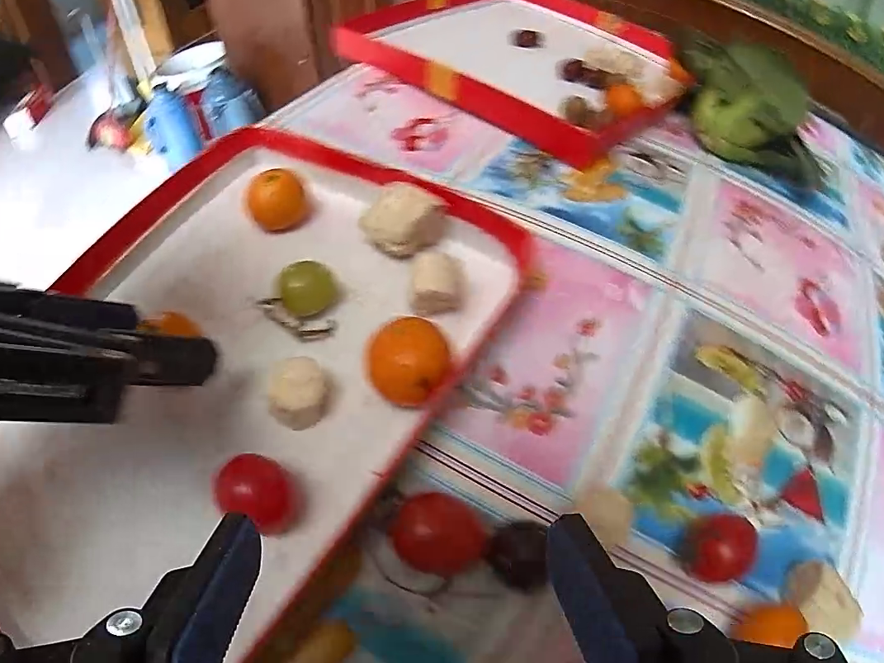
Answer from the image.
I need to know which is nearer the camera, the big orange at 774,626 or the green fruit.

The big orange.

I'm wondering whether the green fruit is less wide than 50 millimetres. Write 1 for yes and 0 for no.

1

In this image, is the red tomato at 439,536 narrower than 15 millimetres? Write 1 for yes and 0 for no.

0

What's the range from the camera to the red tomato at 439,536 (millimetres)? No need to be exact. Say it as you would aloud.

One hundred sixty-five millimetres.

